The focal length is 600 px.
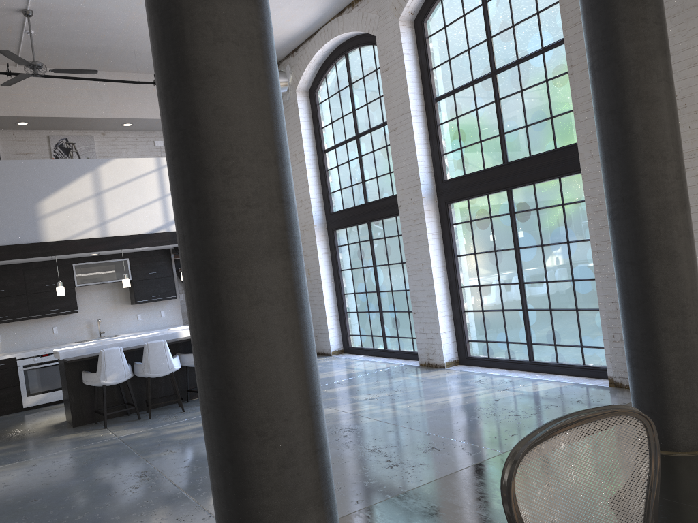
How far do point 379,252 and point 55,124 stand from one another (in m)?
5.98

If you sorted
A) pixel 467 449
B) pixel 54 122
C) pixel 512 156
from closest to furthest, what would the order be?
pixel 467 449 < pixel 512 156 < pixel 54 122

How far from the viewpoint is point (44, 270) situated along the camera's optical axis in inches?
385

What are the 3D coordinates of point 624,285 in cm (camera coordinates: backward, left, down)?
(-424, -194, 10)

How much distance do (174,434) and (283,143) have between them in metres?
4.81

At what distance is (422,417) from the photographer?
582 centimetres

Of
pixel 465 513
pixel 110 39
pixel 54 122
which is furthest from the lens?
pixel 54 122

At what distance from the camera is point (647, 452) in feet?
5.44

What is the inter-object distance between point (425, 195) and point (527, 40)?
90.8 inches

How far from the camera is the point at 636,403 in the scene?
4.29m

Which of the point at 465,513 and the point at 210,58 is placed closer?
the point at 210,58

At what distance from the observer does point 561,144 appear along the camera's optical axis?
21.6ft

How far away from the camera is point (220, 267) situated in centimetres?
239

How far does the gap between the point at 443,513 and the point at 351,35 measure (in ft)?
25.2

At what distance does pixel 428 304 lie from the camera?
829 centimetres

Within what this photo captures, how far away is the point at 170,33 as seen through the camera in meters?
2.41

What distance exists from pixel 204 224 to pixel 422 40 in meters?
6.63

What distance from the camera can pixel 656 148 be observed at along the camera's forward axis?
4029mm

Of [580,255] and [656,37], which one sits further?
[580,255]

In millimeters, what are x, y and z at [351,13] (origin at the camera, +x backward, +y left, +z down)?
(-8993, -35, -3826)

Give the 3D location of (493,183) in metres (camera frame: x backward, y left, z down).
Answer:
(-7.37, -1.77, -1.07)

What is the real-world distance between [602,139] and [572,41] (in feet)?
7.15

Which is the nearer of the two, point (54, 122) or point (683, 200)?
point (683, 200)
